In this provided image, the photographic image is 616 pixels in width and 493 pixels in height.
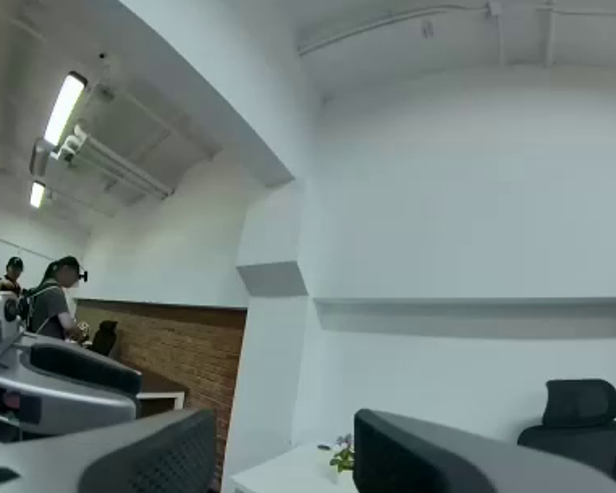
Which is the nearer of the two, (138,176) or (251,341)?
(251,341)

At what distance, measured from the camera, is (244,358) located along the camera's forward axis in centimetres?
125.5

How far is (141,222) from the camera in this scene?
3041 millimetres

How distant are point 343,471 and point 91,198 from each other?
5389mm

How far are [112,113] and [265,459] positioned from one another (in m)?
3.408

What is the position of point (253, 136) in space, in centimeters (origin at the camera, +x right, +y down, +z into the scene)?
(-26.7, -55.9, 119.6)

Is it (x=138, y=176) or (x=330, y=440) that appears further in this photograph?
(x=138, y=176)

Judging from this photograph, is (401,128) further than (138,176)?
No

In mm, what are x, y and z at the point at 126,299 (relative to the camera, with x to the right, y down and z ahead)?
(-2168, 567, 2441)

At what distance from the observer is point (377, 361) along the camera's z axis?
1105 millimetres

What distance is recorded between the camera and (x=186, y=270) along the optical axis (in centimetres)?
199.4

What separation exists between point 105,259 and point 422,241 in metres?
4.589

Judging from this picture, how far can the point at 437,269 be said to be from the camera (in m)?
1.023

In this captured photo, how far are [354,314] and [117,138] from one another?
3242mm

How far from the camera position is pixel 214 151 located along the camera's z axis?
259.5 cm

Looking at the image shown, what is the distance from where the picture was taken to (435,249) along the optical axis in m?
1.064

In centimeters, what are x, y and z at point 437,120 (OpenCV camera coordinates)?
(77.8, -78.3, 137.2)

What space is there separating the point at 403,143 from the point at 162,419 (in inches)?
64.30

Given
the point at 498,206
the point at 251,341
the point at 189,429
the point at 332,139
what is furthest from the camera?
the point at 332,139

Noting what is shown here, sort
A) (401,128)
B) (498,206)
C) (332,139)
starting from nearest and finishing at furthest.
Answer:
(498,206) < (401,128) < (332,139)

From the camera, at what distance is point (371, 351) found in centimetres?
114.3

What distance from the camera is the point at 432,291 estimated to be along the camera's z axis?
0.989 metres

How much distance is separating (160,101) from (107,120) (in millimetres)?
865
